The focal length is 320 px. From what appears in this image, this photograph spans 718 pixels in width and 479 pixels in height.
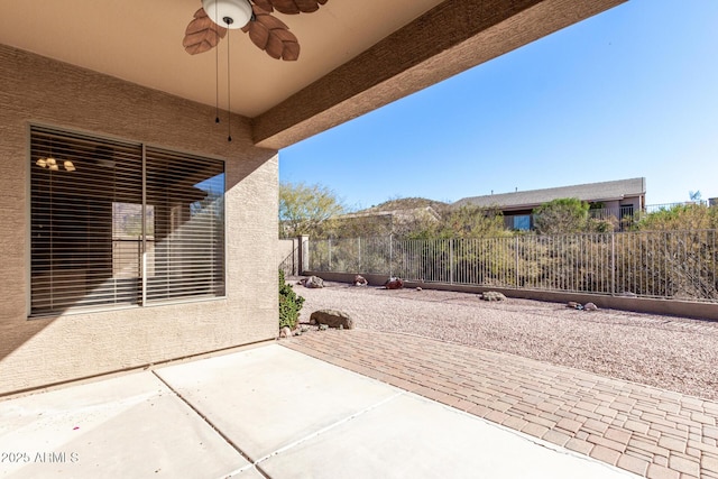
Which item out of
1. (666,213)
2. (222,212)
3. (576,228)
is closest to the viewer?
(222,212)

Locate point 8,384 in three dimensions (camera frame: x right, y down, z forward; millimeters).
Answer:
(-3306, 1365, 2971)

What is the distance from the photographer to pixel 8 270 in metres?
2.96

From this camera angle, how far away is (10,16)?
2549mm

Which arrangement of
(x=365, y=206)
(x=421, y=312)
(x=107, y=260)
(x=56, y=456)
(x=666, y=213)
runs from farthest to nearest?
(x=365, y=206) > (x=666, y=213) > (x=421, y=312) > (x=107, y=260) > (x=56, y=456)

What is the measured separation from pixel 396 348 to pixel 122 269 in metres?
3.62

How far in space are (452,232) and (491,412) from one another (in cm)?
948

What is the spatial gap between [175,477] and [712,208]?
1113cm

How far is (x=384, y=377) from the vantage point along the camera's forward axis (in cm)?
344

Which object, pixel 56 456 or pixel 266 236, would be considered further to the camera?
pixel 266 236

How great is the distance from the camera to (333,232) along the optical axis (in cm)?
1825

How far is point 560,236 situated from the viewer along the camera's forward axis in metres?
8.60

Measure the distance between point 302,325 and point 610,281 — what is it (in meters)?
7.54

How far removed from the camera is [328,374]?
356 centimetres

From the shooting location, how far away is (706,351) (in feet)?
14.6

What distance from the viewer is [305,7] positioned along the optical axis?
7.42 feet

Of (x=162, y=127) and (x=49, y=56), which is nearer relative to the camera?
(x=49, y=56)

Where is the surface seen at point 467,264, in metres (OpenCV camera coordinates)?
(3.52, 0.80, 10.26)

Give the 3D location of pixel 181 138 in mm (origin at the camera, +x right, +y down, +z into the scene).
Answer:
(-2275, -1292, 4031)

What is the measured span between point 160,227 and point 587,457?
469 cm

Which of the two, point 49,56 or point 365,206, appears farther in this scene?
point 365,206

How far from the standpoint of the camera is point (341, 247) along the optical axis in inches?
555

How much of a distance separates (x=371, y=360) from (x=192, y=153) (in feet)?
11.7
